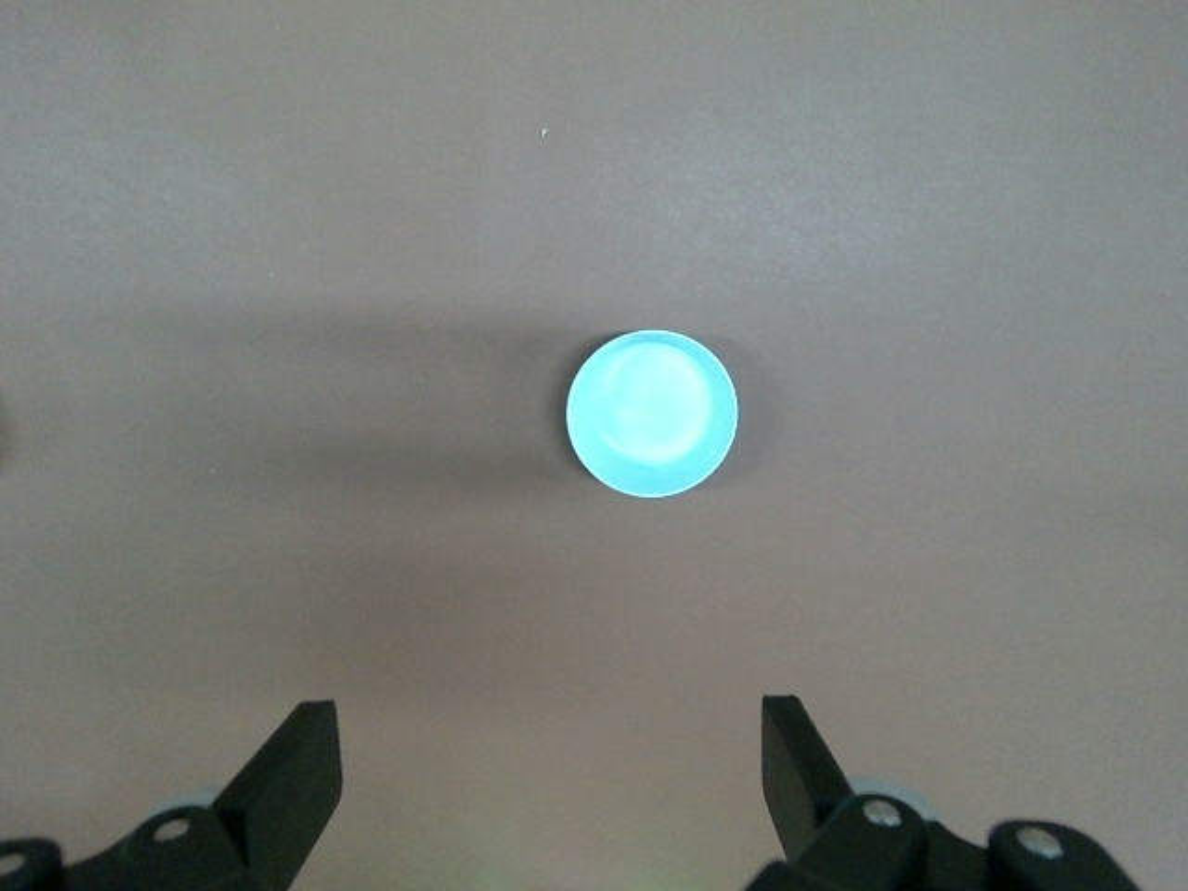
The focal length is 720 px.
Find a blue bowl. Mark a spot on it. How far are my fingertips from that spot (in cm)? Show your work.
Where the fingertips would meet: pixel (551, 709), depth ≈ 16.4 cm
Blue bowl: pixel (654, 403), depth ≈ 54.0 cm
Forward = object depth - fingertip depth = 54.0 - 16.4 = 37.6 cm
Right of the fingertips ≈ 5.2 cm
Down from the fingertips ≈ -9.3 cm
Distance = √(forward² + right² + down²) = √(37.6² + 5.2² + (-9.3)²) = 39.1 cm
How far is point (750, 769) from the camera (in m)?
0.62
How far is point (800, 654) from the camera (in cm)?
59.0
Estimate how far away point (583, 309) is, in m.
0.53
